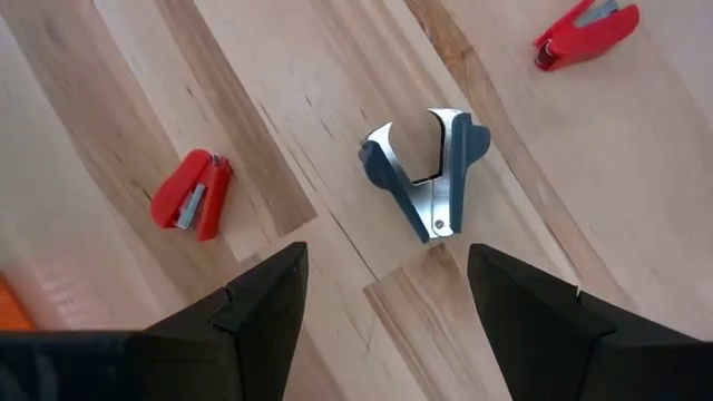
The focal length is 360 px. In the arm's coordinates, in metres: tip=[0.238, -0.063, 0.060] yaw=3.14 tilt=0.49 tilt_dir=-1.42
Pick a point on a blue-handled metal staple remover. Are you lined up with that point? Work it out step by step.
Blue-handled metal staple remover: at (440, 205)
Going straight down, the gripper lands at: (392, 262)
Error right in the picture: about 0.021 m
Error up in the picture: about 0.025 m
Picture right, in the arm's axes = (cos(yaw), sin(yaw)) = (cos(3.14), sin(3.14)) = (-1.000, 0.002)
Picture up, in the arm's axes = (-sin(yaw), cos(yaw)) = (-0.002, -1.000)
Move = error right * picture right + error up * picture up = 0.021 * (-1.000, 0.002) + 0.025 * (-0.002, -1.000) = (-0.021, -0.025) m
New position = tip + move = (0.238, -0.063) + (-0.021, -0.025) = (0.217, -0.088) m
Distance to move = sqrt((-0.021)^2 + (-0.025)^2) = 0.033 m
Lined up (within 0.02 m)? 0.033 >= 0.02, so no
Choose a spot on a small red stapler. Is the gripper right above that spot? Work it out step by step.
Small red stapler: at (192, 195)
Going straight down, the gripper lands at: (392, 262)
Error right in the picture: about -0.089 m
Error up in the picture: about 0.030 m
Picture right, in the arm's axes = (cos(yaw), sin(yaw)) = (cos(3.14), sin(3.14)) = (-1.000, 0.002)
Picture up, in the arm's axes = (-sin(yaw), cos(yaw)) = (-0.002, -1.000)
Move = error right * picture right + error up * picture up = -0.089 * (-1.000, 0.002) + 0.030 * (-0.002, -1.000) = (0.089, -0.030) m
New position = tip + move = (0.238, -0.063) + (0.089, -0.030) = (0.327, -0.093) m
Distance to move = sqrt(0.089^2 + (-0.030)^2) = 0.094 m
Lined up (within 0.02 m)? 0.094 >= 0.02, so no
